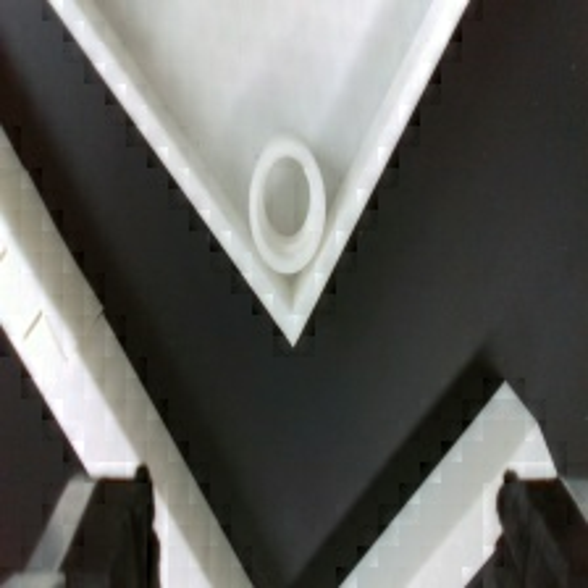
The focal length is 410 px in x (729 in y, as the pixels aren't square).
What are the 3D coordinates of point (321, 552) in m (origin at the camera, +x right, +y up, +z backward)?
(0.013, -0.083, -0.232)

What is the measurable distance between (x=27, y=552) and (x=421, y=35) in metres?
0.250

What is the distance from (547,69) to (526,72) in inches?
0.42

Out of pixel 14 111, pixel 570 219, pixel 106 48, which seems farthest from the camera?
pixel 570 219

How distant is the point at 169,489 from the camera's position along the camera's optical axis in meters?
0.193

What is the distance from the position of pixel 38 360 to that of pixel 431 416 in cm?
19.2

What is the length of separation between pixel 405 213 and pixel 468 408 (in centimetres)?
7.1

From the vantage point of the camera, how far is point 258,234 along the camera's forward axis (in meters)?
0.177

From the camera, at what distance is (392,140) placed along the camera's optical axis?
0.565ft

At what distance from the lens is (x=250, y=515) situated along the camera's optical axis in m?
0.225

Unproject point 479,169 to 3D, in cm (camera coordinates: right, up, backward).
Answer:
(9.0, 3.4, -20.8)

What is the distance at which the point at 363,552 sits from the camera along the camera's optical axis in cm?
23.3

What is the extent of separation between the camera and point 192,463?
8.59 inches

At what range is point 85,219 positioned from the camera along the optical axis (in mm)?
197

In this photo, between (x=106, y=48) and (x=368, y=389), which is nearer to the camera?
(x=106, y=48)

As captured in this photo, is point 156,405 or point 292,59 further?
point 156,405

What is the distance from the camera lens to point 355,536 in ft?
0.761

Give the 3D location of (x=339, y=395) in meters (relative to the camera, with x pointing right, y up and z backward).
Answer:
(0.022, -0.032, -0.219)

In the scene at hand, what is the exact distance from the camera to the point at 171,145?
0.170m

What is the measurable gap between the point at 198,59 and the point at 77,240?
7.6 centimetres

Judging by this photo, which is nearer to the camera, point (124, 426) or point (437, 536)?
point (124, 426)

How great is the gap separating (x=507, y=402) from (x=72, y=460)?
0.227m

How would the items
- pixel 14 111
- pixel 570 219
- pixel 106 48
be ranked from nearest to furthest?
pixel 106 48 < pixel 14 111 < pixel 570 219
